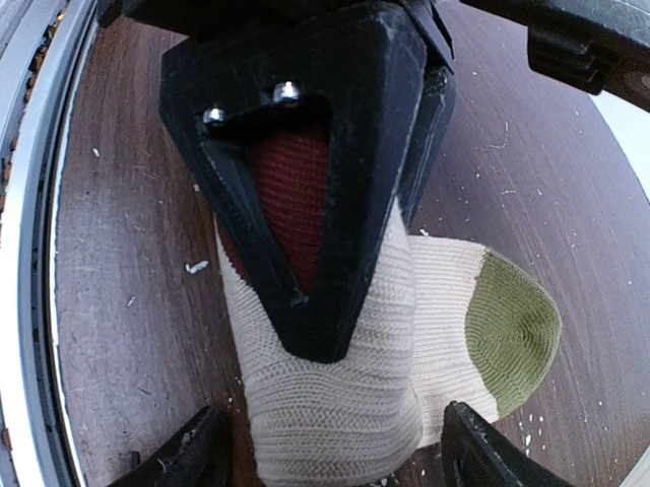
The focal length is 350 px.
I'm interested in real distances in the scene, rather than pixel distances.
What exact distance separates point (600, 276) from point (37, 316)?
0.345m

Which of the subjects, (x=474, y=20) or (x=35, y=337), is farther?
(x=474, y=20)

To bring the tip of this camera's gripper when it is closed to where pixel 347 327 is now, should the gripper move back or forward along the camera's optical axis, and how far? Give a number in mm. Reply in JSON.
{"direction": "back", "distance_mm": 17}

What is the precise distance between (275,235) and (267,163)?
0.054 feet

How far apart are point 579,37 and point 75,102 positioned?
179 mm

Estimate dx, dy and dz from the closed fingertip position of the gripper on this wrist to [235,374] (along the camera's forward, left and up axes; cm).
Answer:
(1.2, 3.2, 1.1)

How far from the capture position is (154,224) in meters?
0.113

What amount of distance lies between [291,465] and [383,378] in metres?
0.030

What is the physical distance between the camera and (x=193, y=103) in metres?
0.069

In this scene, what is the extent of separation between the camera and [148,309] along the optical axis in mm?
101

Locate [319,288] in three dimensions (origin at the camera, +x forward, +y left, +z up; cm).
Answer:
(7.4, 0.2, -1.0)

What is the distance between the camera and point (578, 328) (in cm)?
18.2

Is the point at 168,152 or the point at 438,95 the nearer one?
the point at 438,95

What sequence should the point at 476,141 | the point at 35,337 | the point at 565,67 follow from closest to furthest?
the point at 565,67
the point at 35,337
the point at 476,141

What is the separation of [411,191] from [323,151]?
0.031 metres

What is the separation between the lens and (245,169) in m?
0.078

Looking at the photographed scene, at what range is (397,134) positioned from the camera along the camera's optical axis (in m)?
0.061

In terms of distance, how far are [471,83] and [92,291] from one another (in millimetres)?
290

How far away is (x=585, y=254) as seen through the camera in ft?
0.719

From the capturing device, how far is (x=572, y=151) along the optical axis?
290mm

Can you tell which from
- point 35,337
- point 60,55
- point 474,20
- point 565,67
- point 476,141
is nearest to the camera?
point 565,67

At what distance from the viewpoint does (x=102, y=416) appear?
8.1 centimetres

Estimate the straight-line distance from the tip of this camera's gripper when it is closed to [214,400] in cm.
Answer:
3.9

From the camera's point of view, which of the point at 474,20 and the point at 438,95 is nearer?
the point at 438,95

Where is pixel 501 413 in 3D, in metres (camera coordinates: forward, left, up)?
(0.116, -0.070, -0.070)

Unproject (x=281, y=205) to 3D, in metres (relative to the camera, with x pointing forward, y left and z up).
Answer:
(0.076, 0.011, 0.008)

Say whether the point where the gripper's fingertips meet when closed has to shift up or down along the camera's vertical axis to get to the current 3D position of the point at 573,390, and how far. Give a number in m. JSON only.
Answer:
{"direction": "down", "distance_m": 0.036}
